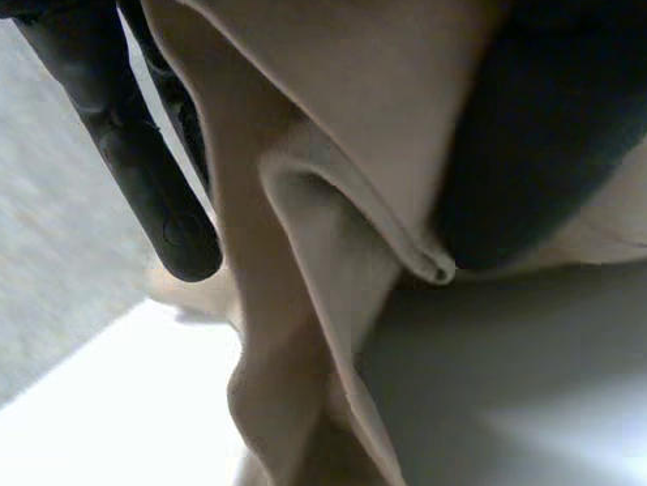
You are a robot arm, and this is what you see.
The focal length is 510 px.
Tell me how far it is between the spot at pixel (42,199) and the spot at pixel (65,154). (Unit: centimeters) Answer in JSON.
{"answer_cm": 5.6}

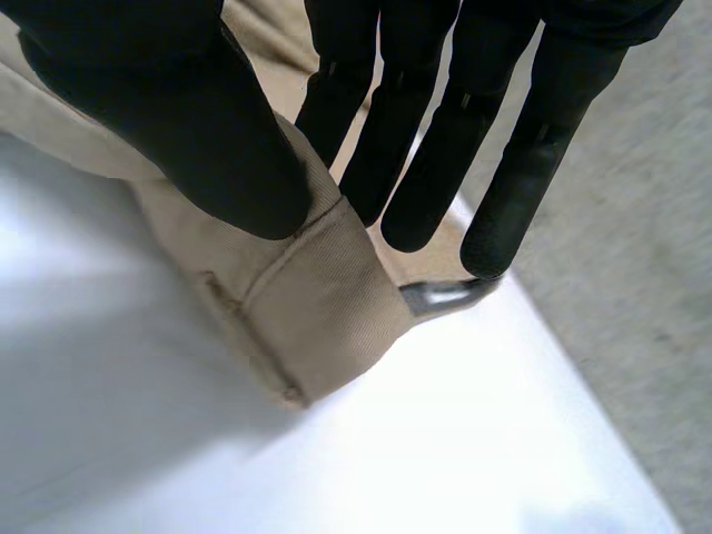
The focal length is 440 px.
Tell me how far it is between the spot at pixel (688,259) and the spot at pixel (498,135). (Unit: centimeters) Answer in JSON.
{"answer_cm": 26.9}

